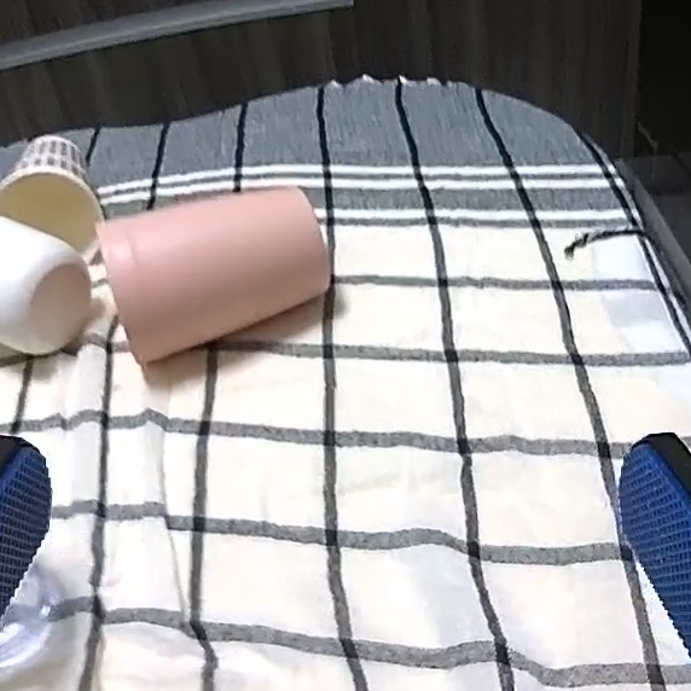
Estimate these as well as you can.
Which way, left or right, is the wrong direction to pan the camera to centre the pink cup?
Answer:
Right
Which half of the picture (left or right) would you mask so that the pink cup disappears?
Answer:
Left
